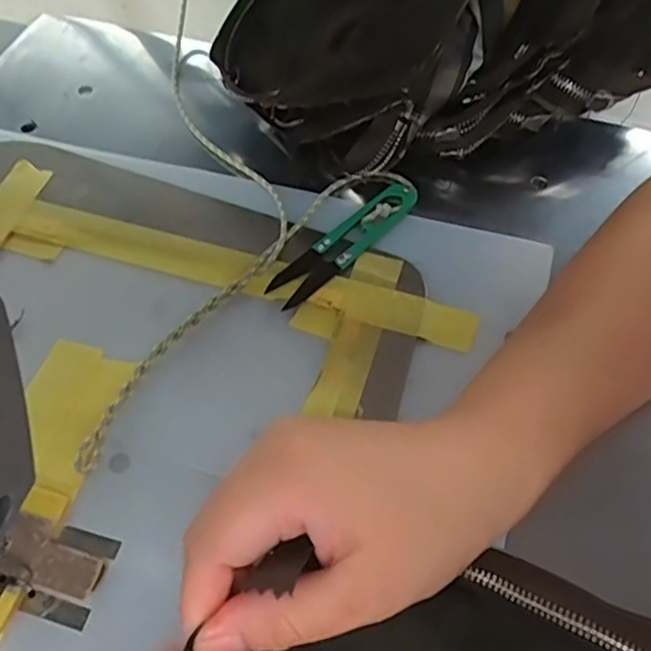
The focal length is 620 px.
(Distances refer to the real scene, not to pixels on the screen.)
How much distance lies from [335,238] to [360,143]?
54 mm

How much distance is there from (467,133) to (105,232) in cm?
21.0

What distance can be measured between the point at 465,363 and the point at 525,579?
0.101m

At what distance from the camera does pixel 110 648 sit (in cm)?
23.3

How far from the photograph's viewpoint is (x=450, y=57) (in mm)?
319

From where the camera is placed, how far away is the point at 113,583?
244 mm

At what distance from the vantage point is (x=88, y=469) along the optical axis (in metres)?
0.265

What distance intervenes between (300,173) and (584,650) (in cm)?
28.8

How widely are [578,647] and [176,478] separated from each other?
17.2cm

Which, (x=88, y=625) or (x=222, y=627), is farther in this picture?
(x=88, y=625)

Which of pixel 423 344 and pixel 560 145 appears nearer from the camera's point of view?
pixel 423 344

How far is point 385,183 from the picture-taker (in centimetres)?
37.4

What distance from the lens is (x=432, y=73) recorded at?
0.308m

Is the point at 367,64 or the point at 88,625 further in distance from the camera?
the point at 367,64

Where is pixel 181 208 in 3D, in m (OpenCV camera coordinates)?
(-0.083, -0.067, 0.354)

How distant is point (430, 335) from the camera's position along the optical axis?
0.306m

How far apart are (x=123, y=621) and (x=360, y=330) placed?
0.163m

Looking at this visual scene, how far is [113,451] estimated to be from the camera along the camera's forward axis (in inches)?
10.79

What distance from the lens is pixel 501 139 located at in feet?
1.254

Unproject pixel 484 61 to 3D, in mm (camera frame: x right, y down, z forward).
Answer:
(84, -139, 324)

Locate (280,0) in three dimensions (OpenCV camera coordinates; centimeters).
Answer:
(-2.7, -19.3, 36.5)

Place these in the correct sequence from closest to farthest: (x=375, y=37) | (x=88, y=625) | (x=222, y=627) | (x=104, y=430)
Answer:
(x=222, y=627) → (x=88, y=625) → (x=104, y=430) → (x=375, y=37)

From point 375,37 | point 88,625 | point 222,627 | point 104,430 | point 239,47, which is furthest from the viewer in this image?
point 239,47
